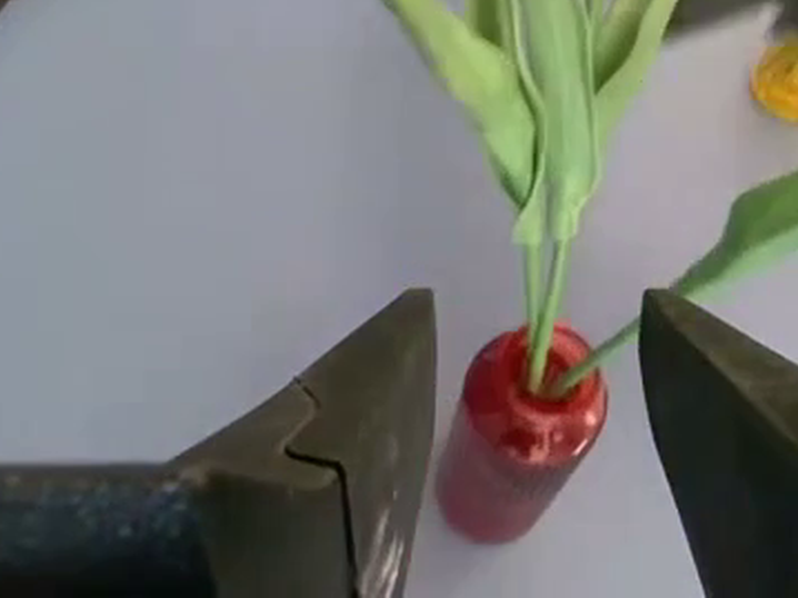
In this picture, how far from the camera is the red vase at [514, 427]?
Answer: 23.2 centimetres
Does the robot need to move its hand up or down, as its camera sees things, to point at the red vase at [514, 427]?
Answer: Down
